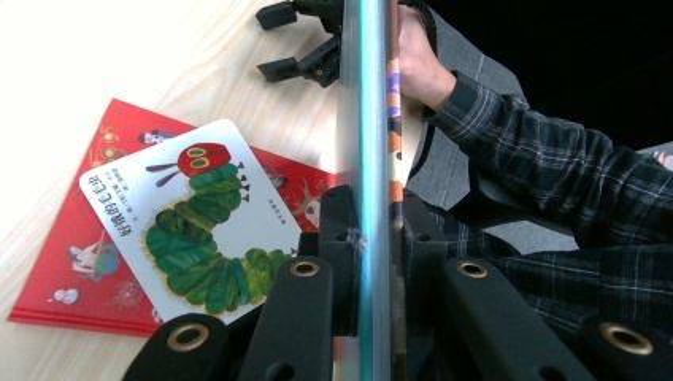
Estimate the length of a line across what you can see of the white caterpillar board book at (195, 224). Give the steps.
Physical size ≈ 12.8 cm
Opposite edges: (129, 266), (269, 180)
Size in the image = √((269 - 129)² + (266 - 180)²) = 164 px
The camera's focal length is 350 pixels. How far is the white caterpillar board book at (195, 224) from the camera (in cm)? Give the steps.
Depth = focal length × physical size / size in the image = 350 × 12.8 / 164 = 27.3 cm
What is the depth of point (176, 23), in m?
0.34
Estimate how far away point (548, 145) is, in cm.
41.2
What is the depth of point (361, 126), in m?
0.09
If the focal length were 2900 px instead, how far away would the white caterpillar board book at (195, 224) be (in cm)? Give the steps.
Depth = focal length × physical size / size in the image = 2900 × 12.8 / 164 = 226.3 cm
